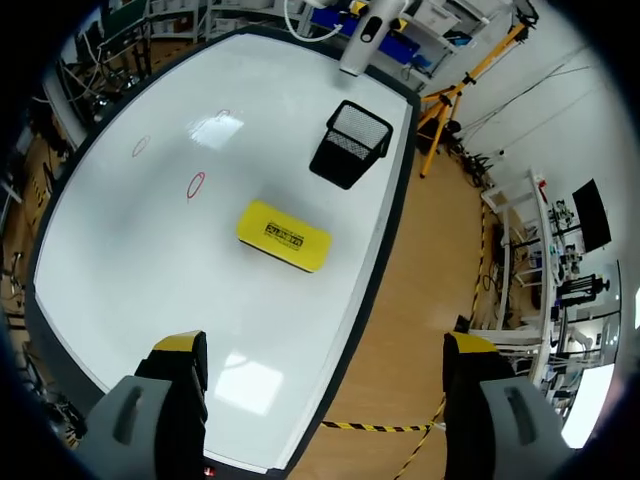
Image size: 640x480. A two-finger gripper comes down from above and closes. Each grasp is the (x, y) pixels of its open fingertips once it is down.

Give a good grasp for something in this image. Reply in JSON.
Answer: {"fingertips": [[322, 127], [380, 160]]}

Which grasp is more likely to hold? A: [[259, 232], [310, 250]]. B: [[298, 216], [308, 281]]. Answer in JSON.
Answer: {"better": "B", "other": "too_narrow"}

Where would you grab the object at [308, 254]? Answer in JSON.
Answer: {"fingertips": [[272, 273], [290, 209]]}

